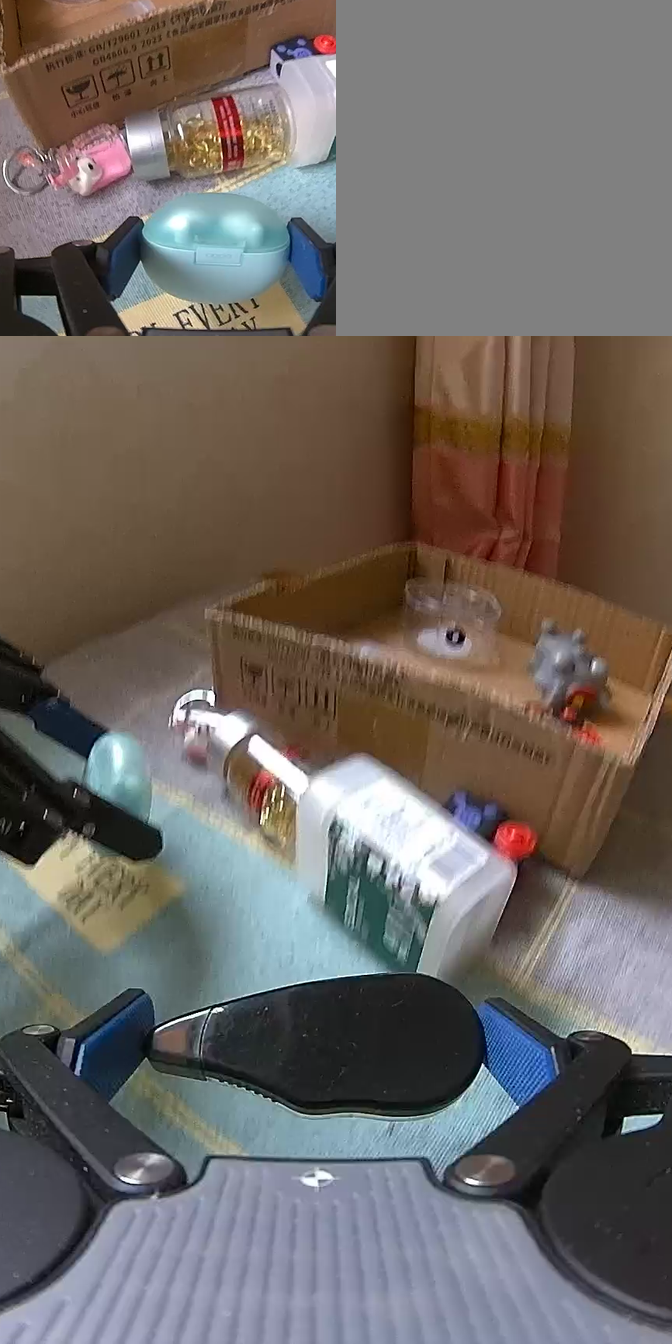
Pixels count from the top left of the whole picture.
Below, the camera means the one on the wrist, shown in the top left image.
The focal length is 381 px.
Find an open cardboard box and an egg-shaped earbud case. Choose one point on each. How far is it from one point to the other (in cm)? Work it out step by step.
Open cardboard box: pixel (169, 58), depth ≈ 22.7 cm
Egg-shaped earbud case: pixel (213, 243), depth ≈ 12.8 cm
Gap in the image plane ≈ 8.8 cm
Depth gap = 22.7 - 12.8 = 9.9 cm
Total distance = √(gap in the image plane² + depth gap²) = √(8.8² + 9.9²) = 13.2 cm
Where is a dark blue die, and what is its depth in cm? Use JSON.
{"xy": [292, 46], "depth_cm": 26.3}
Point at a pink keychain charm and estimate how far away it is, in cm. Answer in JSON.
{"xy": [82, 161], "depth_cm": 20.2}
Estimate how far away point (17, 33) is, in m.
0.263
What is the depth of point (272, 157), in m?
0.216
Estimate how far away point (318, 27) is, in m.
0.277
